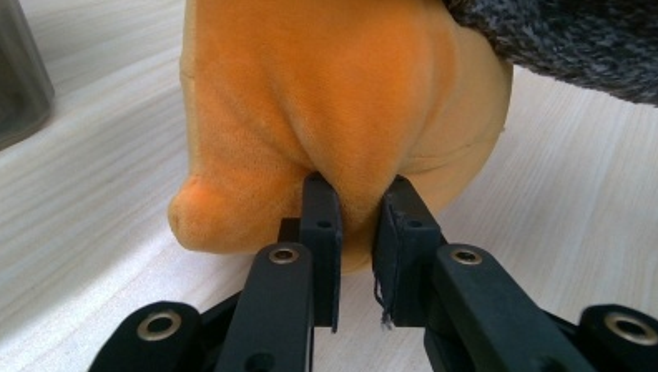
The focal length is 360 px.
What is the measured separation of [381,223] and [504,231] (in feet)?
0.407

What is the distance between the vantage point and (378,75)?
0.294ft

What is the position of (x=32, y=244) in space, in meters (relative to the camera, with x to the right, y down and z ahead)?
(-0.119, 0.024, 0.141)

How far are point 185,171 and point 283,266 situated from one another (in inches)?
4.92

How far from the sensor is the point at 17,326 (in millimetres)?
124

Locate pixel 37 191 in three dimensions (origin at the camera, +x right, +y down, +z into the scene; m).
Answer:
(-0.128, 0.003, 0.155)

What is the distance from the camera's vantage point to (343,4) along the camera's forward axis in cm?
9.5

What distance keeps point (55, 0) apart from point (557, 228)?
346 millimetres

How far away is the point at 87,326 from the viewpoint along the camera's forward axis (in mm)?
128

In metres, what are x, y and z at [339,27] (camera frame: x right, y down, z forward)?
(0.003, -0.043, 0.096)

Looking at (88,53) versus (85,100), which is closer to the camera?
(85,100)

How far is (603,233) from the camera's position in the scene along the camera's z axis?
0.199 metres

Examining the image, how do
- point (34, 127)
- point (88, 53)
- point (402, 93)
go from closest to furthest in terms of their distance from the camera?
point (402, 93) → point (34, 127) → point (88, 53)

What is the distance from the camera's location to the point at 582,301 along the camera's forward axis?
0.171 metres

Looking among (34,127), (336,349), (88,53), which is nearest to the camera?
(336,349)

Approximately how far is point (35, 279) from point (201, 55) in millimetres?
114

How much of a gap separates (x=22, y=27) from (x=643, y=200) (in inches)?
13.25

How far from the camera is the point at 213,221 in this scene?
0.102 meters

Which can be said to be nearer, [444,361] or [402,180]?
[444,361]

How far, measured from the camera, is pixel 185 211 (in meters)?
0.103

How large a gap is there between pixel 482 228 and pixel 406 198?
0.115 metres

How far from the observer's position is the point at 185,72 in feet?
0.304

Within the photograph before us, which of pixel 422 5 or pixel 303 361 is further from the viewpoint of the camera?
pixel 422 5
